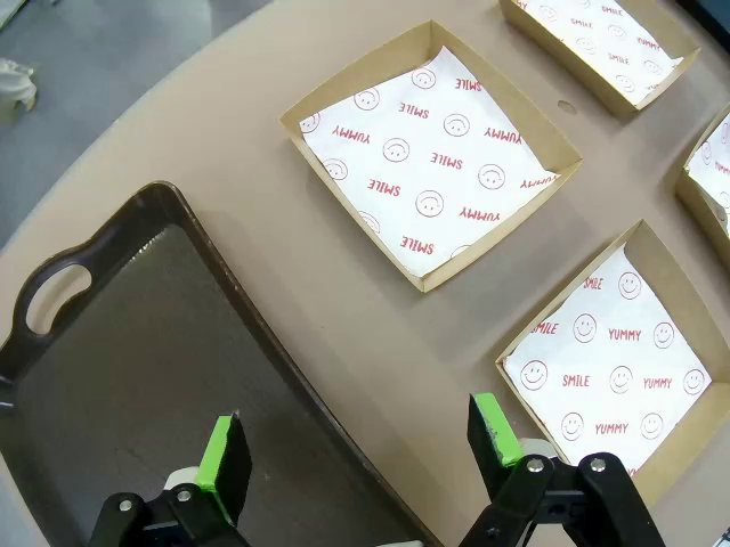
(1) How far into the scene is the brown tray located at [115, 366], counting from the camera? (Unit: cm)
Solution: 25.8
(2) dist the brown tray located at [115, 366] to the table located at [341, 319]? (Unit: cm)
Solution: 17.1
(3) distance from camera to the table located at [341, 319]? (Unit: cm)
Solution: 25.0
